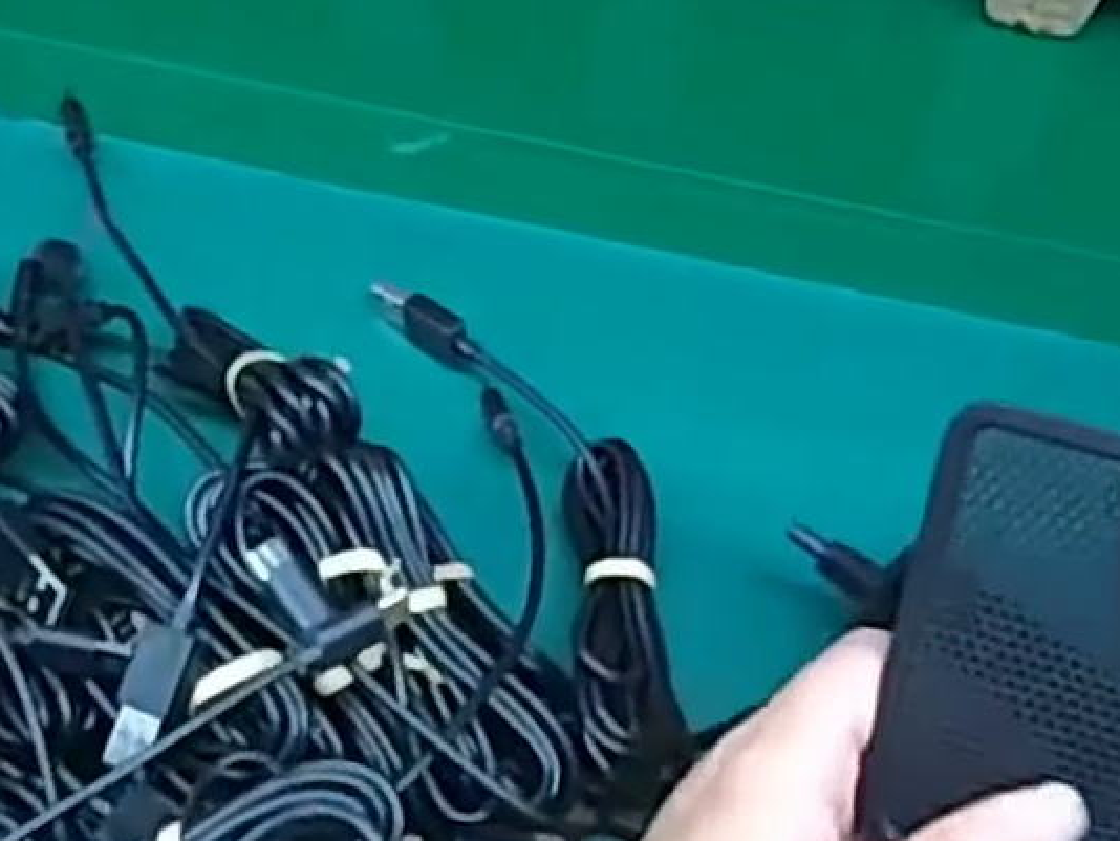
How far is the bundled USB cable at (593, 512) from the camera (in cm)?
38.3
